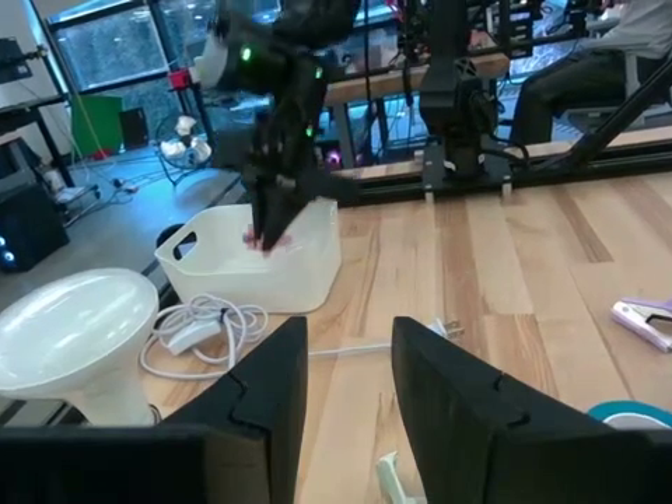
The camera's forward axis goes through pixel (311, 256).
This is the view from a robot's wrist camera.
- Using the camera's axis convention (x right, y down, z forward), give the vector in meters that goes from the gripper's fingertips to the white plug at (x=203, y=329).
= (-0.118, 0.055, 0.349)
- Assuming camera axes x right, y down, z forward, what's the position vector of the white lamp with respect to the gripper fingertips, in meters?
= (-0.131, 0.024, 0.108)
